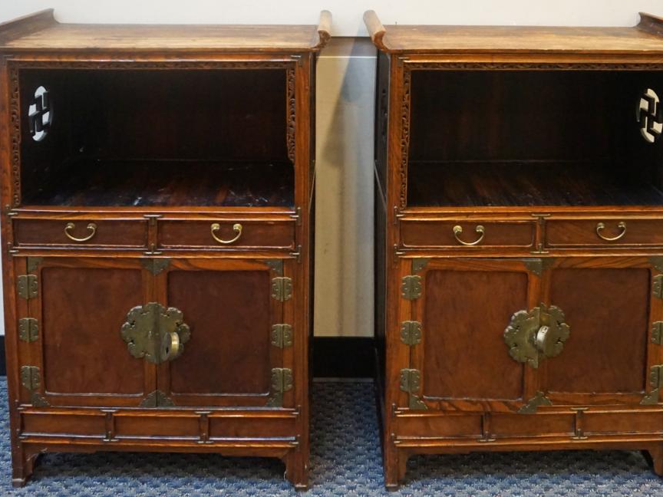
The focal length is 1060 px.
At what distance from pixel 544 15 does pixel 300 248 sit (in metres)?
0.93

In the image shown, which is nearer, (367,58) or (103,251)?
(103,251)

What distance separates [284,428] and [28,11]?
123cm

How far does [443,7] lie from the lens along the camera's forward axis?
269 centimetres

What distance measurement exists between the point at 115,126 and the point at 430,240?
0.94 metres

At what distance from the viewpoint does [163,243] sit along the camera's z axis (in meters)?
2.31

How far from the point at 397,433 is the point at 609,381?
19.5 inches

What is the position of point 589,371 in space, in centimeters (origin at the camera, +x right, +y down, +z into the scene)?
(58, 28, 240)

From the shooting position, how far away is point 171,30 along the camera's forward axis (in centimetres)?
258

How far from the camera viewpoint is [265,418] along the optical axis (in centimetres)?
241

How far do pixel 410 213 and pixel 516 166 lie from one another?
20.0 inches

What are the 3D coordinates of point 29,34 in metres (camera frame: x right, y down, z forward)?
(-0.68, -0.48, 2.41)

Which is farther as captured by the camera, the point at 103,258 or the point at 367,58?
the point at 367,58

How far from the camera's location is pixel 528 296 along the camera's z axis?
2343mm

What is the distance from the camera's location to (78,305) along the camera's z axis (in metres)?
2.36

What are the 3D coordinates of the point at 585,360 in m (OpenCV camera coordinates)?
(0.57, 0.25, 2.40)

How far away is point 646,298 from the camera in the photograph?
2363mm

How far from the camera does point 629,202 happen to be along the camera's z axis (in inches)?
92.7

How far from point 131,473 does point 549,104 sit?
54.6 inches

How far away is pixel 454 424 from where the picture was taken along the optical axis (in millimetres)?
2426
